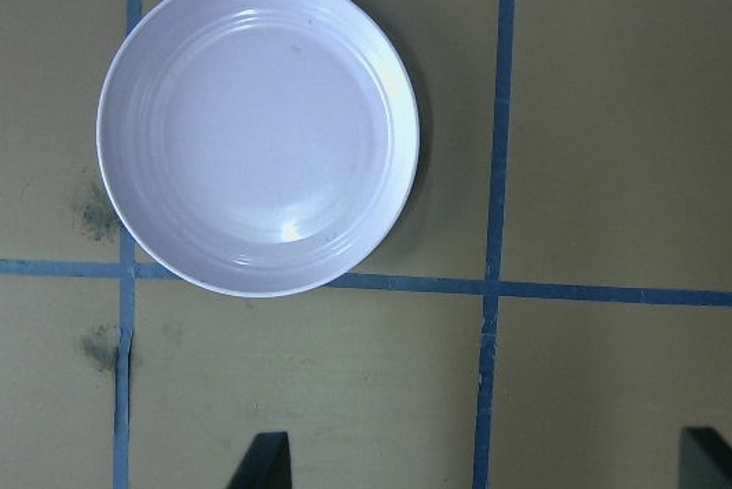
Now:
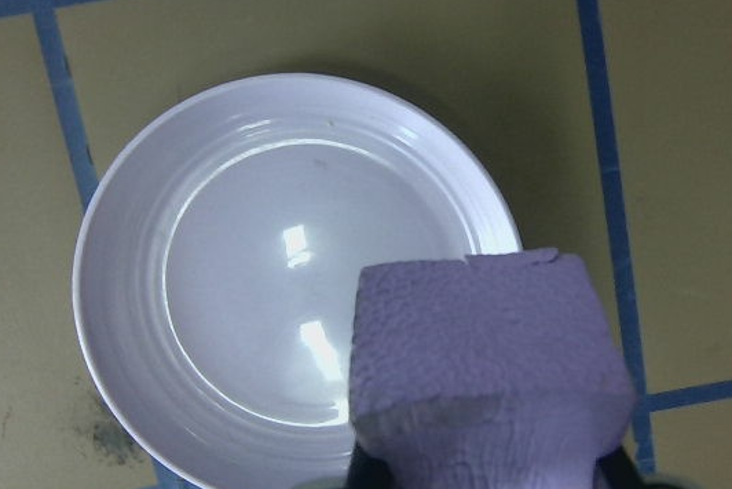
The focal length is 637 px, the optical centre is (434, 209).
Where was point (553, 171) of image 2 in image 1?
[460, 93]
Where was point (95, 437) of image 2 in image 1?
[85, 215]
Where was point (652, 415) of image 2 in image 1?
[500, 298]
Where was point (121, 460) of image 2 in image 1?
[98, 237]
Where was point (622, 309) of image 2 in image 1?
[492, 209]
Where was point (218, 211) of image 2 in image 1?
[216, 66]
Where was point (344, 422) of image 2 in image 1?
[266, 245]
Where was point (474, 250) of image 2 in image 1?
[389, 136]
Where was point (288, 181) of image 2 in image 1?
[270, 56]
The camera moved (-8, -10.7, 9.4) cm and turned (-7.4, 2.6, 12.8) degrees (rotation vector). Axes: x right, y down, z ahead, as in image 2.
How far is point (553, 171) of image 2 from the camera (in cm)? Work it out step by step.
In image 1: (460, 93)
Lens distortion: small
Without the rotation = (460, 93) rotated by (7.4, -2.6, -12.8) degrees = (395, 6)
Disparity in y = 6 − 171 = -165 px
Pixels from centre = 6 − 209 = -203 px
Depth = (focal length × move down − pixels from centre × move ahead) / disparity = (637 × (-10.7) − (-203) × 9.4) / (-165) = (-6815.9 − (-1908.2)) / (-165) = -4907.7 / (-165) = 29.7 cm
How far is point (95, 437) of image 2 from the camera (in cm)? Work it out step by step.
In image 1: (85, 215)
Lens distortion: small
Without the rotation = (85, 215) rotated by (7.4, -2.6, -12.8) degrees = (48, 215)
Disparity in y = 215 − 437 = -222 px
Pixels from centre = 215 − 209 = 6 px
Depth = (focal length × move down − pixels from centre × move ahead) / disparity = (637 × (-10.7) − 6 × 9.4) / (-222) = (-6815.9 − 56.4) / (-222) = -6872.3 / (-222) = 31.0 cm
